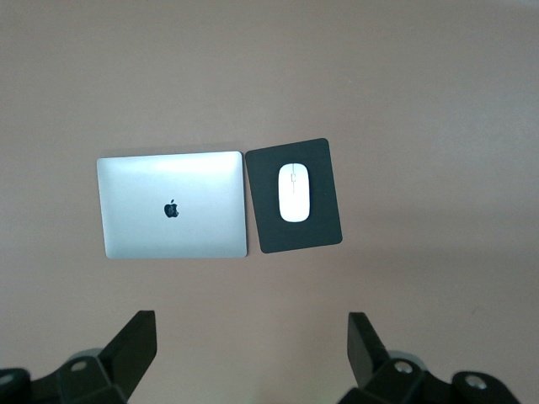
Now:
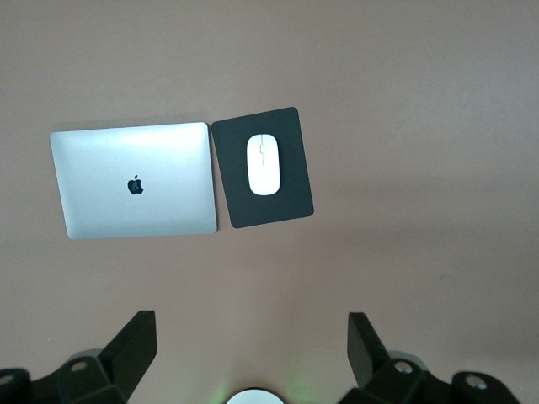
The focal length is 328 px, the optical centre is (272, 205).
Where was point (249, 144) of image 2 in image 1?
[281, 172]
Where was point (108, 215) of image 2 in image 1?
[144, 236]
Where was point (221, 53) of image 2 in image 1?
[256, 87]
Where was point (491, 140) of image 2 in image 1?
[523, 173]
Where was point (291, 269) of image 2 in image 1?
[318, 296]
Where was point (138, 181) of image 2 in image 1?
[174, 205]
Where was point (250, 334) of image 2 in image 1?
[275, 360]
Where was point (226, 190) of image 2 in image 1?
[256, 216]
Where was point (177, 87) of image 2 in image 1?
[214, 119]
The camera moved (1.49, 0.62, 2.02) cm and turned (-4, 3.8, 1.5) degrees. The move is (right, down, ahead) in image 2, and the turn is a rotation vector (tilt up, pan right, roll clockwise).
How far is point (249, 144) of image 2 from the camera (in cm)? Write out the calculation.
In image 1: (281, 172)
Lens distortion: small
With the camera's turn undone = (281, 172) rotated by (4, -3.8, -1.5) degrees = (258, 149)
Shift in x = 258 - 249 = 9 px, too small to triangulate
Estimated depth: about 59.2 cm
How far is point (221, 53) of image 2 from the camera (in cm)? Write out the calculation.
In image 1: (256, 87)
Lens distortion: small
With the camera's turn undone = (256, 87) rotated by (4, -3.8, -1.5) degrees = (230, 60)
Shift in x = 230 - 221 = 9 px, too small to triangulate
Estimated depth: about 58.6 cm
